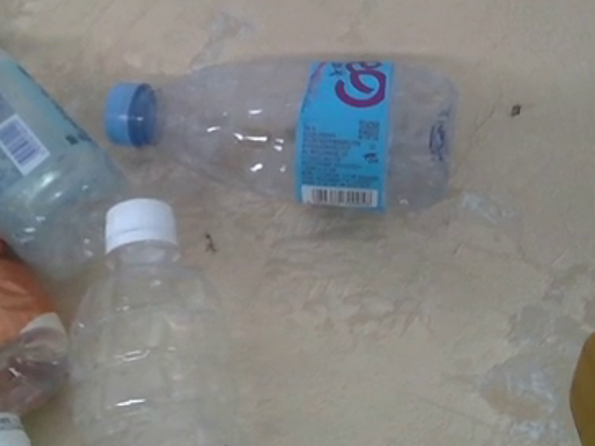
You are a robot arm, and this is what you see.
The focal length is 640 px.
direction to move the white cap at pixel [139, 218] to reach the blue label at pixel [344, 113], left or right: right
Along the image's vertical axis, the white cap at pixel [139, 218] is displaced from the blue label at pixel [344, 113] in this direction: down.
